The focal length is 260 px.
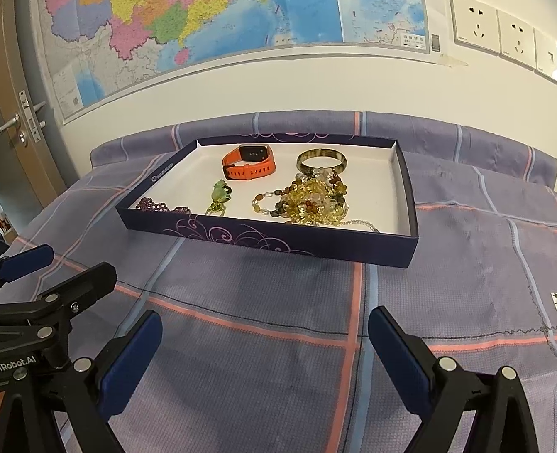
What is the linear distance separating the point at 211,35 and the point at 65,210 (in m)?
0.390

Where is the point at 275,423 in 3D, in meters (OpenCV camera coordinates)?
(0.000, 0.103, 0.105)

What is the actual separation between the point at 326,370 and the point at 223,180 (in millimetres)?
230

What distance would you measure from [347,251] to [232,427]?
140 mm

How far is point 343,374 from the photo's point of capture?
0.403 feet

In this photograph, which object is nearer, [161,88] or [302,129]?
[302,129]

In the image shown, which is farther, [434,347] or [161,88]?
[161,88]

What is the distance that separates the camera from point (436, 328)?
0.132 metres

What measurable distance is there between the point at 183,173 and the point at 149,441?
1.071 feet

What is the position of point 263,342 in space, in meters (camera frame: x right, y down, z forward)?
(-0.009, 0.071, 0.146)

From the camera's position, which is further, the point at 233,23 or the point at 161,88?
the point at 161,88

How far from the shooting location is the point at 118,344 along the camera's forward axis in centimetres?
6.9

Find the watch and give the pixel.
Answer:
[249, 162]

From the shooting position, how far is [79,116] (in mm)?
495

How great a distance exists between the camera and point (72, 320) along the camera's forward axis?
16.4cm

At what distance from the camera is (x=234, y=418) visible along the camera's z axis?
108 mm

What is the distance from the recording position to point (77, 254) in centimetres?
23.6

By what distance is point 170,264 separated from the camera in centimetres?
20.9
